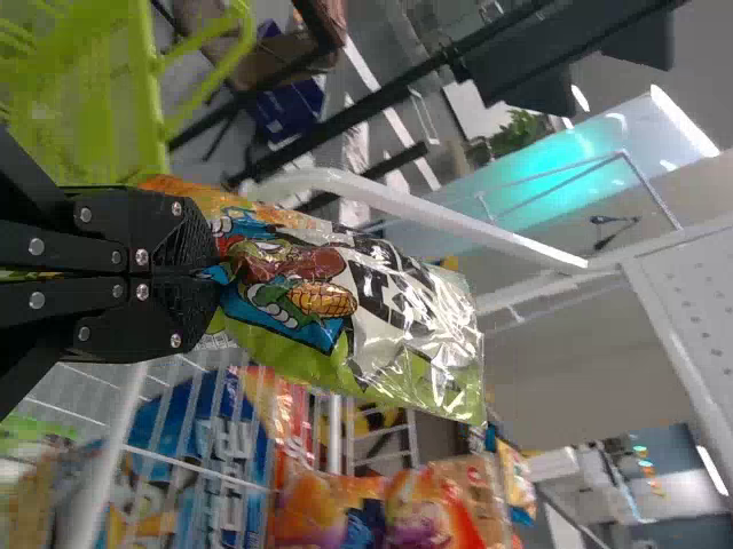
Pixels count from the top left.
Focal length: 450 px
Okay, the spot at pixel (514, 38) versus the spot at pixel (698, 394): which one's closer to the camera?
The spot at pixel (698, 394)

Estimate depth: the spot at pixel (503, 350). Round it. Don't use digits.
One hundred seventy-one centimetres

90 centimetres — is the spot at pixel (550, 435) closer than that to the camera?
No

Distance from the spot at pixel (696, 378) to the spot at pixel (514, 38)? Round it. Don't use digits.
One hundred sixty centimetres

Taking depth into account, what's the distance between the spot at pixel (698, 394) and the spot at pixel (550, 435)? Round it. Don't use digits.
One hundred eighty-four centimetres

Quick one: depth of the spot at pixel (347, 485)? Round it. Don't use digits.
Thirty-seven centimetres

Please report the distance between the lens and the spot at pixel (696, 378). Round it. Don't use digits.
Thirty-six centimetres

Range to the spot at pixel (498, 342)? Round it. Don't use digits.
One hundred seventy-three centimetres

